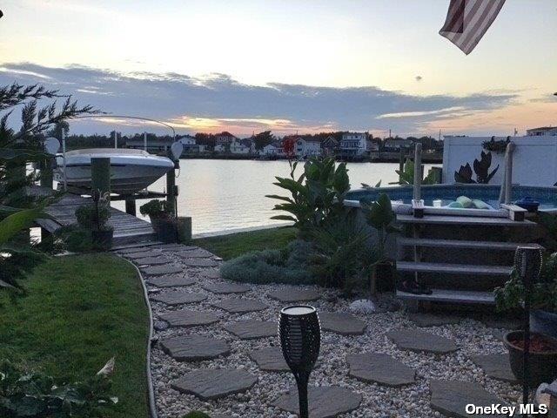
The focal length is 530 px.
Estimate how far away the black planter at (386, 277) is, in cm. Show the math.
Edges: (385, 261), (385, 292)
Actual size ≈ 31.4 cm
Size in pixels = 292 − 261 = 31 px
Depth = focal length × actual size ÷ size in pixels = 530 × 31.4 ÷ 31 = 536.8 cm
